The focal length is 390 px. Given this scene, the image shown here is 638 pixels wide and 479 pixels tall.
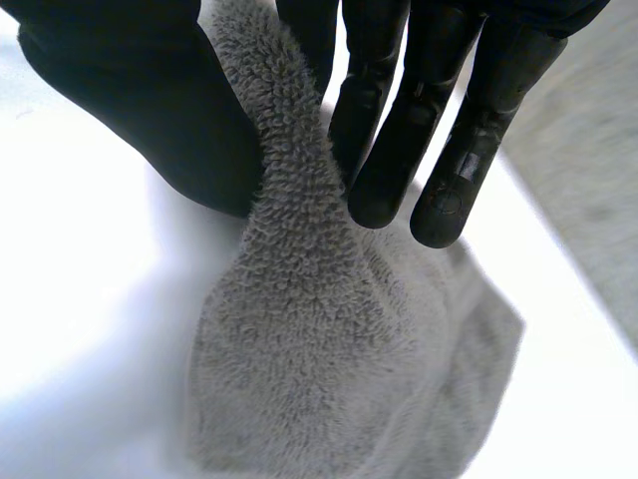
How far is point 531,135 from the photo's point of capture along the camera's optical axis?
640 millimetres

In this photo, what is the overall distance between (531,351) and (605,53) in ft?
1.43

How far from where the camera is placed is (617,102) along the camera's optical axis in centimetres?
55.4

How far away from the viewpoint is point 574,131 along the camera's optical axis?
0.59m

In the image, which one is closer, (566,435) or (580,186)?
(566,435)

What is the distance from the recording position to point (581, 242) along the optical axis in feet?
2.00

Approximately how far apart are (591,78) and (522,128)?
112mm

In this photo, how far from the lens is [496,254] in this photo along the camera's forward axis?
559 millimetres

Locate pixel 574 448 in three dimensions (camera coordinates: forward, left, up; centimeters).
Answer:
(45.0, -30.0, -24.6)

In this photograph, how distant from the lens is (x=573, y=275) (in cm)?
62.5

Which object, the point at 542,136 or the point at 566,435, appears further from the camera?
the point at 542,136

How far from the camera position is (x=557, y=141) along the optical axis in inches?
24.17

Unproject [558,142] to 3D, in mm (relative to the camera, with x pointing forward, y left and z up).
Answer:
(613, -383, 148)

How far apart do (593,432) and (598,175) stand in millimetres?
357

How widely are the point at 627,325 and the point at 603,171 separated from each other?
23.3 centimetres

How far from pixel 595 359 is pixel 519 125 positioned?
0.38 metres

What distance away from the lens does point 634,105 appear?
0.54 m

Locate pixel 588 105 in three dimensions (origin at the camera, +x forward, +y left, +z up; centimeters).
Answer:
(57.9, -40.7, 19.5)

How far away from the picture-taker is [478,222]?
22.68 inches

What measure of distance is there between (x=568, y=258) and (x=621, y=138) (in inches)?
7.56

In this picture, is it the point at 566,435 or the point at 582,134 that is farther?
the point at 582,134
